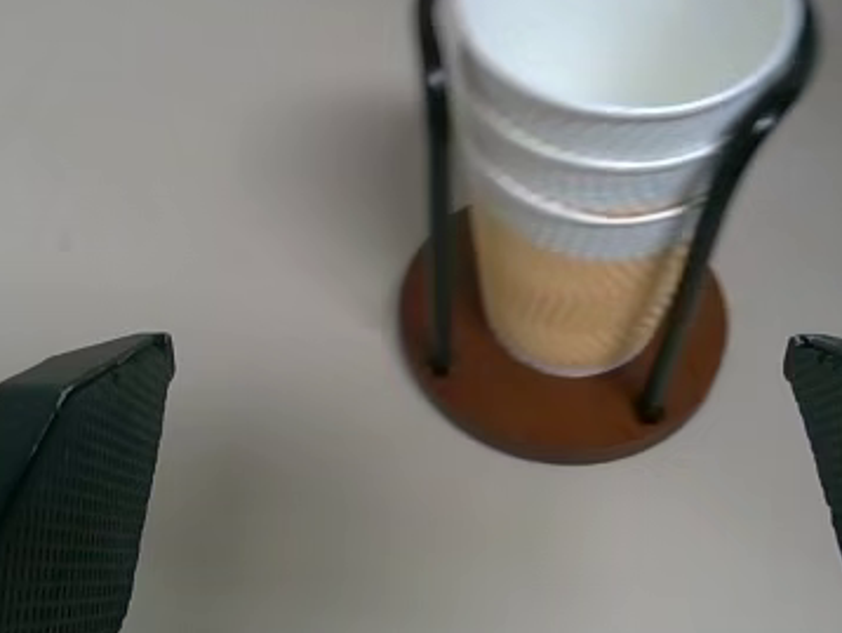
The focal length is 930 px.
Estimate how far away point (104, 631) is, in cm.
8.2
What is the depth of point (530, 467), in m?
0.278
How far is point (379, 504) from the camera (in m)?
0.273
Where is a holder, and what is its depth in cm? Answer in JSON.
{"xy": [539, 417], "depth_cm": 27.5}
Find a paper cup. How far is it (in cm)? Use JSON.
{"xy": [619, 29], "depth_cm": 23.5}
